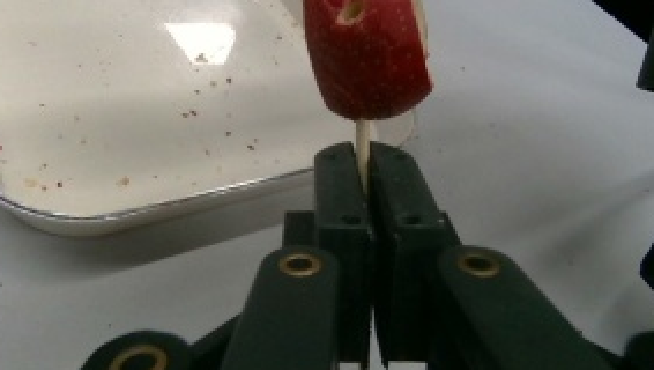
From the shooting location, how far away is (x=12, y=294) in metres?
0.118

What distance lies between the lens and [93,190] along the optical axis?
0.140 meters

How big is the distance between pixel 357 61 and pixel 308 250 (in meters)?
0.032

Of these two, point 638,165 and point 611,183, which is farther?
point 638,165

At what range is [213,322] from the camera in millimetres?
133

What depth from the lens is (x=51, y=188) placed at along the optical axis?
0.136 m

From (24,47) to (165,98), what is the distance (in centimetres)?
5.0

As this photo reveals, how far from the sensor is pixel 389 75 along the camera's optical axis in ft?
0.271

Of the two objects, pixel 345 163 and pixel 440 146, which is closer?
pixel 345 163

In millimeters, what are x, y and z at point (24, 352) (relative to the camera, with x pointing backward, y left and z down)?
(-112, 68, 38)

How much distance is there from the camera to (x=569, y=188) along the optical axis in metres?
0.236

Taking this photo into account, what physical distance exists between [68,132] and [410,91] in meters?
0.113

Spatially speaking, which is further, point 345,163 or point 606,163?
point 606,163

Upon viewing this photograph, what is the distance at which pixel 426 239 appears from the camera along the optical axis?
0.247 feet

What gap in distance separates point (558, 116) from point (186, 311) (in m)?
0.229

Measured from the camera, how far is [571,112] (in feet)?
0.942

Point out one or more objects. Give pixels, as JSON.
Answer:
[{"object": "thin wooden skewer", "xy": [361, 151]}]

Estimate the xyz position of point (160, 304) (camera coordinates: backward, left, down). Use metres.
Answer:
(-0.131, 0.044, 0.031)
